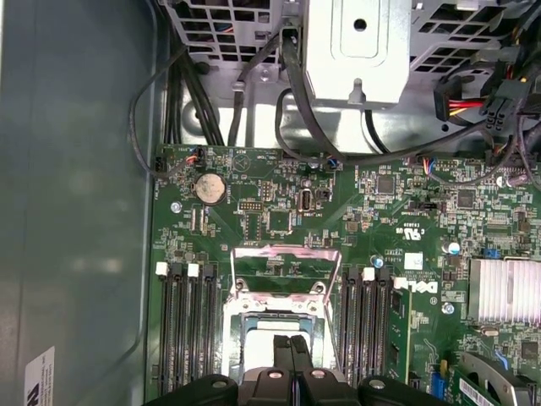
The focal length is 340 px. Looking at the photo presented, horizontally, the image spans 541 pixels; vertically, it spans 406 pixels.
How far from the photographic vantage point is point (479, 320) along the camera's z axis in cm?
23.2

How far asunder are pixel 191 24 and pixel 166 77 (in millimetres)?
61

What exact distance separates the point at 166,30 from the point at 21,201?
0.17m

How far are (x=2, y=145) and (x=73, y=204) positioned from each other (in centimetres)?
4.4

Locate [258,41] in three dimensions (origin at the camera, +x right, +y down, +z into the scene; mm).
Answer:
(-8, -105, 211)

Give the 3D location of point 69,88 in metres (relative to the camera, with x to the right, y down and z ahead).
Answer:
(-0.082, -0.048, 0.135)

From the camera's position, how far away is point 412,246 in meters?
0.24

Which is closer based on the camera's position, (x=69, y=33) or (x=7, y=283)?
(x=7, y=283)

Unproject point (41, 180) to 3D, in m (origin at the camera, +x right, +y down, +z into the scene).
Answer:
(-0.083, -0.010, 0.120)

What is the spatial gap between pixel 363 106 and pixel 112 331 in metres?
0.18

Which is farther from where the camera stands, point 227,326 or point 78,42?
point 227,326

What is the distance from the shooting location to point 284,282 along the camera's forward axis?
234 millimetres

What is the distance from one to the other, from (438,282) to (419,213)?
5.1cm

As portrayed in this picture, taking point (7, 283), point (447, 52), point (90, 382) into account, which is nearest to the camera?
point (7, 283)

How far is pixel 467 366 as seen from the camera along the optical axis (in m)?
0.21

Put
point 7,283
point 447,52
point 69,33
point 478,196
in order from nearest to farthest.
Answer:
point 7,283
point 69,33
point 447,52
point 478,196

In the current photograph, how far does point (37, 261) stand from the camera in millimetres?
119

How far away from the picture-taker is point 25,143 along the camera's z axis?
0.11 metres

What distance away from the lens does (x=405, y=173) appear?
23.7 centimetres

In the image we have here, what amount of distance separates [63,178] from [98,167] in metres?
0.03

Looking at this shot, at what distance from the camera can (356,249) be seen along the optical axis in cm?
23.5

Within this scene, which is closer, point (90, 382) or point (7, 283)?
point (7, 283)

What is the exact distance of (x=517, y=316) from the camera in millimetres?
226
